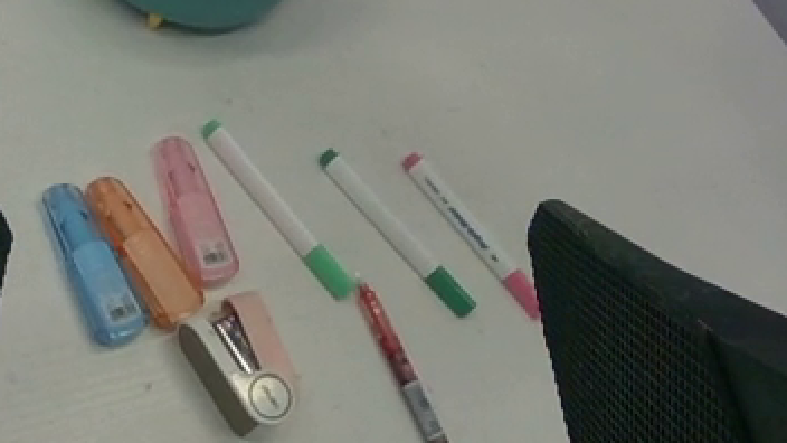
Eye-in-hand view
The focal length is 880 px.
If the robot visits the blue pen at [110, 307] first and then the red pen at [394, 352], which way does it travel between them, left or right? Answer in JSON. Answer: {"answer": "right"}
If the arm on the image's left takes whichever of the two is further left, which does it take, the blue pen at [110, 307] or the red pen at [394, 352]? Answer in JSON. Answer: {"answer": "the blue pen"}
